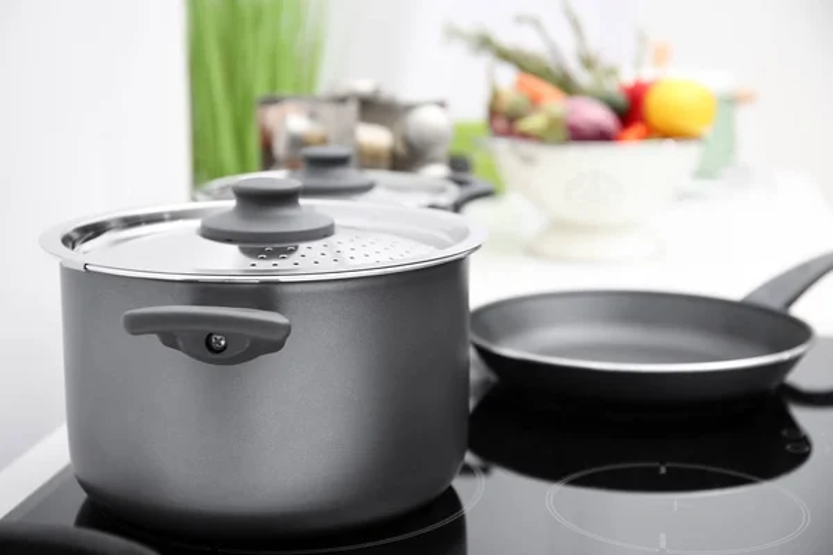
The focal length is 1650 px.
Prompt: Compute the norm of the vector from the bowl of vegetables at (593, 143) to the lemon at (679, 108).
Response: 0.1 m

Prompt: Compared to 0.4 m, is the bowl of vegetables at (593, 143) wider?
Response: No

